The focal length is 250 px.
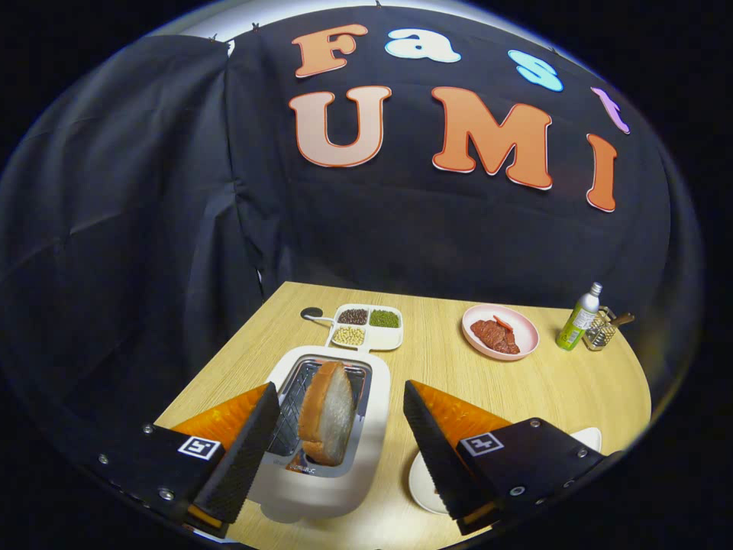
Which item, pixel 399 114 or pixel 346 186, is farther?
pixel 346 186

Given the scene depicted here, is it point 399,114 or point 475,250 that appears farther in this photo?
point 475,250

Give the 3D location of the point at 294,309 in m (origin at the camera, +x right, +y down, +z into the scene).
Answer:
(-0.182, 0.101, 0.609)

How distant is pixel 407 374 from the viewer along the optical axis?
42.6cm

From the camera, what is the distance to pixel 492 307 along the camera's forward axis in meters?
0.60

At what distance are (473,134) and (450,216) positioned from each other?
29.7 centimetres

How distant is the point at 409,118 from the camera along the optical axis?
57.0 cm

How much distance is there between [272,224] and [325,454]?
906mm

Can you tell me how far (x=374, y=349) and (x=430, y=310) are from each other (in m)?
0.23

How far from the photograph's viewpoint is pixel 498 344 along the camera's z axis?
46.9cm

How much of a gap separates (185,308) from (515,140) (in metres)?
1.18

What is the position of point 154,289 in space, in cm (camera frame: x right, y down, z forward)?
(-63.0, 4.3, 55.1)

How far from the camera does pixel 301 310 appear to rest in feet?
1.99

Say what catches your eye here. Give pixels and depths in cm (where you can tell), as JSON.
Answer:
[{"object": "white plate", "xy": [422, 477]}, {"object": "white divided tray", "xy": [392, 340], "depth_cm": 49.6}, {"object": "pink plate", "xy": [525, 325], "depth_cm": 54.4}, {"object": "white toaster", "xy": [372, 398], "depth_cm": 20.6}, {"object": "green bottle", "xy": [579, 317]}]

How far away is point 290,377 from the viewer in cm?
22.9

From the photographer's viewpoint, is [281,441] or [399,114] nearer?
[281,441]

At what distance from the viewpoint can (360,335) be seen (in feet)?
1.66

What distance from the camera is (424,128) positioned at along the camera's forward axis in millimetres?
578
